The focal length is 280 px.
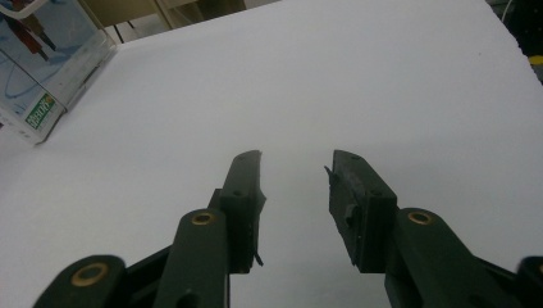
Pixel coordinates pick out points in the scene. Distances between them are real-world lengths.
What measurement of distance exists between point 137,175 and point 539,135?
0.26 m

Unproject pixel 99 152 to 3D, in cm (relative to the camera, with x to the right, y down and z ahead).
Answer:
(-15.9, -0.2, 25.7)

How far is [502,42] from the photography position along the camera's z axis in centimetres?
19.7

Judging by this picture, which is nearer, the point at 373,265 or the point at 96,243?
the point at 373,265

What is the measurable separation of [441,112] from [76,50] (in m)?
0.41

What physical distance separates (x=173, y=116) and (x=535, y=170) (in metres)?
0.26

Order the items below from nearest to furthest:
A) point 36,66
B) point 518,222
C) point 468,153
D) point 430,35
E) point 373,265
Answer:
point 373,265 → point 518,222 → point 468,153 → point 430,35 → point 36,66

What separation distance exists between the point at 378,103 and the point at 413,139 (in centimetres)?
3.9

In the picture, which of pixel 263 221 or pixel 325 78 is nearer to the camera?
pixel 263 221

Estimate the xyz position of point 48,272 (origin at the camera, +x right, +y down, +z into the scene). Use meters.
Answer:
(-0.150, 0.079, 0.186)

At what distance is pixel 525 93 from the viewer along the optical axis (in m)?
0.17

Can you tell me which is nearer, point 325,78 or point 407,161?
point 407,161

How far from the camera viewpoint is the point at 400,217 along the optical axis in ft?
0.23

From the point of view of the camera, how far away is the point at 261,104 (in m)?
0.23

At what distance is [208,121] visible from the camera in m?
0.24

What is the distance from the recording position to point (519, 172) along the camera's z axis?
0.14m

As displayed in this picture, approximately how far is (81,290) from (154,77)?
0.30 metres

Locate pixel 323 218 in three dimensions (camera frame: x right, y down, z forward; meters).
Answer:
(0.029, 0.036, 0.155)

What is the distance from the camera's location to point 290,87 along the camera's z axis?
9.29 inches

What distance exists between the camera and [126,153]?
0.24 meters

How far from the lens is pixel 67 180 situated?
0.24 meters

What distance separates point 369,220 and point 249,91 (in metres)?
0.20

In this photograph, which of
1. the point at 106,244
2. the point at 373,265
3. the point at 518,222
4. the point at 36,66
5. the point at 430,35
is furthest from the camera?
the point at 36,66
